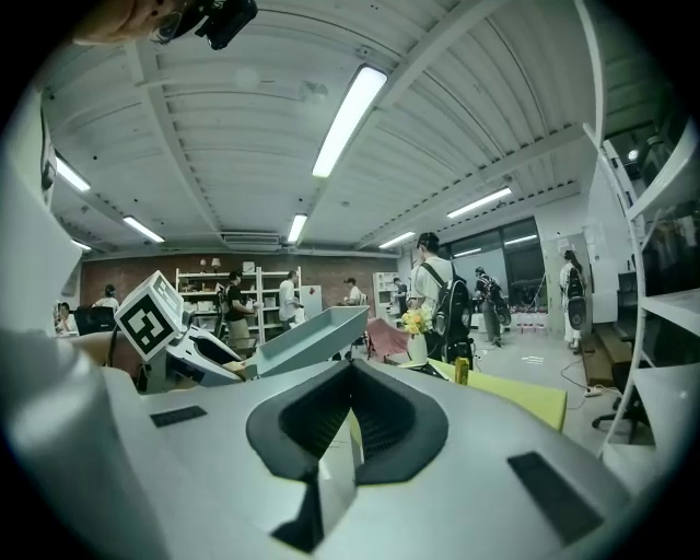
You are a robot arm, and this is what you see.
Q: Depth reading at the point at 417,347, in centimeters? Tell me briefly.
A: Looks like 77 centimetres.
Q: Is the point at 461,259 more in the foreground than the point at 419,202? Reply YES or NO.
A: NO
Q: distance from the point at 419,202 to the point at 417,347, in centimeters? Tell me briefly.
A: Close to 306 centimetres.
Q: Is it the point at 308,181 or the point at 275,319 that's closer to the camera? Tell me briefly.
A: I'd say the point at 308,181.
Q: Can you tell how far the point at 427,147 is from the camera, in centimeters? Tell me briefly.
A: Its depth is about 160 centimetres.
Q: Checking: how far is the point at 322,244 from my camera right now, in centimeters? Tell me briefly.
A: 487 centimetres or so.
